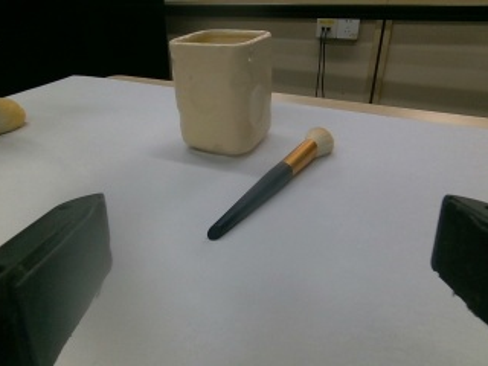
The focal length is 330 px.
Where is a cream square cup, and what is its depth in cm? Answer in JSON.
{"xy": [221, 57], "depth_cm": 28.1}
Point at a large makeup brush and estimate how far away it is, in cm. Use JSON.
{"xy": [316, 147], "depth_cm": 31.5}
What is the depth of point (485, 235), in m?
0.073
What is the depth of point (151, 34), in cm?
136.6
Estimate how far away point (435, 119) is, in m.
0.460
